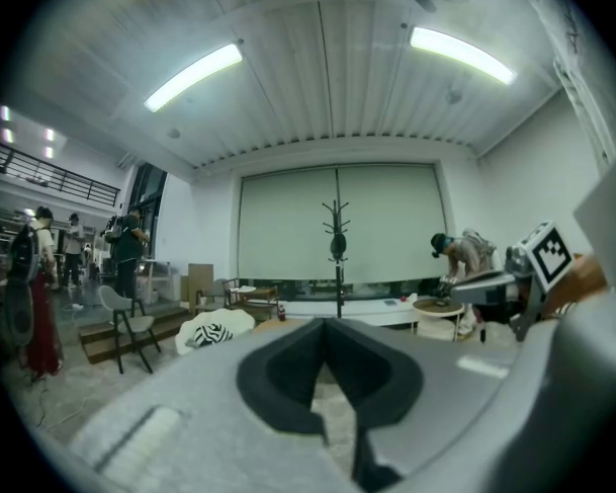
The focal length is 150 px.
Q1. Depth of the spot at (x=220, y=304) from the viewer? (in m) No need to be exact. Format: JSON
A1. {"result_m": 2.0}

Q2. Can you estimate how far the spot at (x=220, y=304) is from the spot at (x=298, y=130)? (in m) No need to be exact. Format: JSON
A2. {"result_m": 2.8}

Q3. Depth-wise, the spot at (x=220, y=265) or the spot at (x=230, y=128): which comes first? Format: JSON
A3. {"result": "spot at (x=230, y=128)"}

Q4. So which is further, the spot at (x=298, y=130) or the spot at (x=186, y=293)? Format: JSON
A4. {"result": "spot at (x=186, y=293)"}

